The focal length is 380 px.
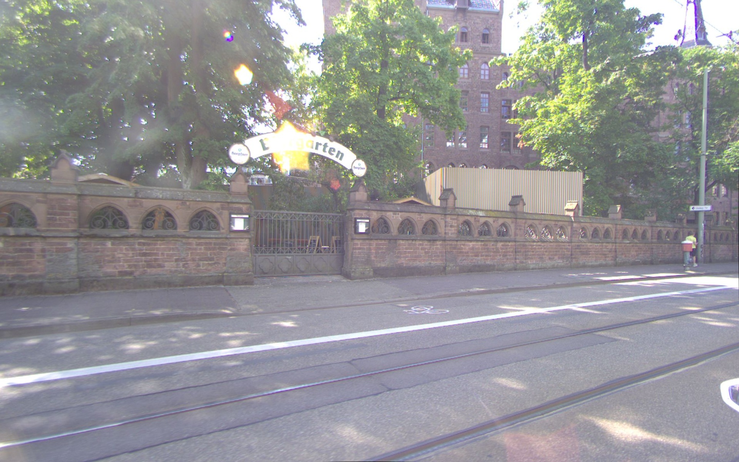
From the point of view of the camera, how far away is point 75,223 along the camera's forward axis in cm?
807

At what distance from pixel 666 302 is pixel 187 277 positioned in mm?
11120

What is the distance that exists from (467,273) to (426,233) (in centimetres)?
192

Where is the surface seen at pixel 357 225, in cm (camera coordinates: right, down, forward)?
(-44, -23, 1134)

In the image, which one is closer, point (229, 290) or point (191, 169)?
point (229, 290)

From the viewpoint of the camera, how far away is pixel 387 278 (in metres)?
11.3

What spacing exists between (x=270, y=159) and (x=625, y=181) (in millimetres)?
31753

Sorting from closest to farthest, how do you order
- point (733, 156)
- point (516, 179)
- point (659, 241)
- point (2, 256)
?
point (2, 256), point (516, 179), point (659, 241), point (733, 156)

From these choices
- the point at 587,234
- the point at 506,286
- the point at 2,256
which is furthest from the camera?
the point at 587,234

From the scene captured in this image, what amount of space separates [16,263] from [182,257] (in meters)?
2.97

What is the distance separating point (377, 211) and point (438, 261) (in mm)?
2889

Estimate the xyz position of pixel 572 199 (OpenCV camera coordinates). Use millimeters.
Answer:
(8757, -1438, 16554)

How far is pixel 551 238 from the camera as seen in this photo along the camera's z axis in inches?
630

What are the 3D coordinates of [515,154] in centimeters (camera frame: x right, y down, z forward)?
(1570, -834, 4144)

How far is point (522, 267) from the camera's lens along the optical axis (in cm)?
1468

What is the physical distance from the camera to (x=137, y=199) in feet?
28.3

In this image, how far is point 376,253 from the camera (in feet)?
38.5

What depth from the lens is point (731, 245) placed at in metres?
25.7

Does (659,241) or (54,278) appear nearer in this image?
(54,278)

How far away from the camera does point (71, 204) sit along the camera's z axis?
7.95 meters

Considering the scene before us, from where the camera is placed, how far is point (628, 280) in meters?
12.9

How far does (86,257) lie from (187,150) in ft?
15.3

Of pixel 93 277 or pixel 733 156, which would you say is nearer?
pixel 93 277
